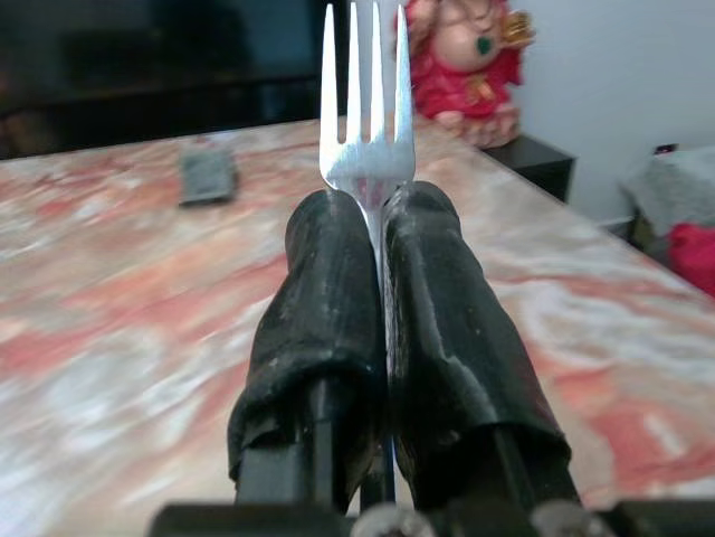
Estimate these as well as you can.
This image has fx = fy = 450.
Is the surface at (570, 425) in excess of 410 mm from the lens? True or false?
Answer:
false
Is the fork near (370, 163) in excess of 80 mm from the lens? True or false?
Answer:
true
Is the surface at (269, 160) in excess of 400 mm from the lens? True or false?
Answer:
true
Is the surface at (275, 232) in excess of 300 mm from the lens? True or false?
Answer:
true
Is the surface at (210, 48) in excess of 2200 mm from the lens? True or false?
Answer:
false
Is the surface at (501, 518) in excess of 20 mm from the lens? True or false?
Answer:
true
